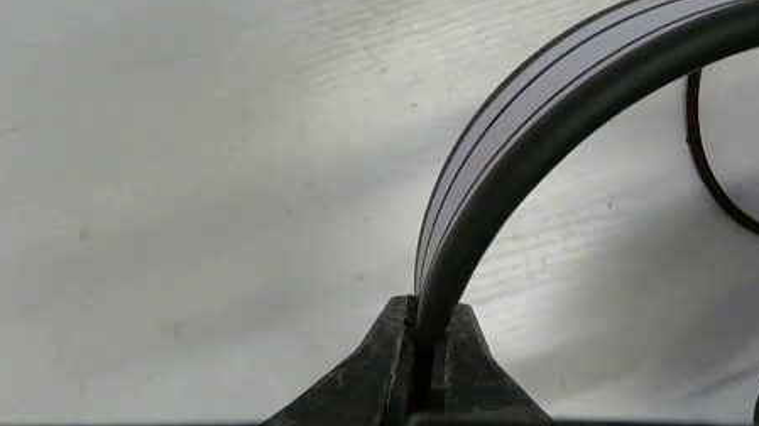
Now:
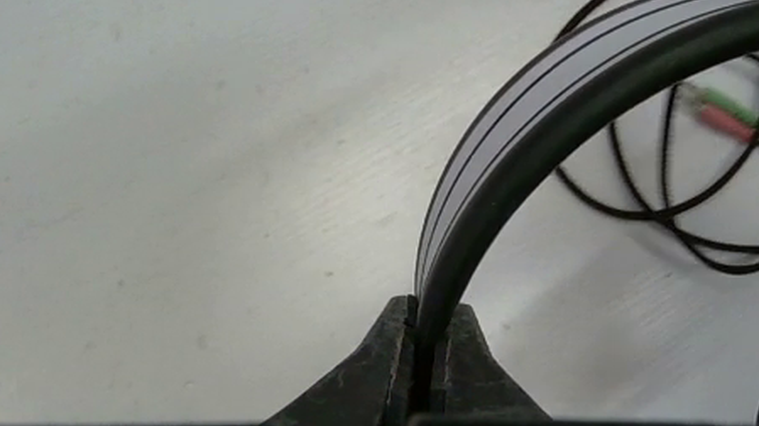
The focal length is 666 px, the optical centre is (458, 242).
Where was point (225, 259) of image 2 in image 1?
[231, 230]
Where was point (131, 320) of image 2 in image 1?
[92, 282]
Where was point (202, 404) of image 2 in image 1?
[168, 403]
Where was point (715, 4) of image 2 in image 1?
on the gripper
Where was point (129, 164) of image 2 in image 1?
[121, 73]
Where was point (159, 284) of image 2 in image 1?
[138, 245]
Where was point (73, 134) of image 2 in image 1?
[47, 10]
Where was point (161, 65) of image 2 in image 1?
out of view
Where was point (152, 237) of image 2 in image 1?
[138, 180]
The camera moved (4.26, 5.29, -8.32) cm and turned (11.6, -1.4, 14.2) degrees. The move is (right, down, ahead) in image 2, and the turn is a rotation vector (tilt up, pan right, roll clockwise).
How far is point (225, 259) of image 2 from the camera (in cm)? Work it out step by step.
Match in image 1: (231, 230)
Lens distortion: small
Corrected for the turn = (231, 230) rotated by (-11.6, 1.4, -14.2) degrees = (264, 420)
Parallax in y = 420 - 259 = 161 px
Pixels from centre = 420 - 242 = 178 px
Depth = (focal length * move down - pixels from centre * move ahead) / parallax = (666 * 5.29 - 178 * (-8.32)) / 161 = (3523.14 - (-1480.96)) / 161 = 5004.1 / 161 = 31.1 cm
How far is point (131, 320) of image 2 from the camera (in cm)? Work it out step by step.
Match in image 1: (92, 282)
Lens distortion: small
Corrected for the turn = (92, 282) rotated by (-11.6, 1.4, -14.2) degrees = (135, 509)
Parallax in y = 509 - 320 = 189 px
Pixels from centre = 509 - 242 = 267 px
Depth = (focal length * move down - pixels from centre * move ahead) / parallax = (666 * 5.29 - 267 * (-8.32)) / 189 = (3523.14 - (-2221.44)) / 189 = 5744.58 / 189 = 30.4 cm
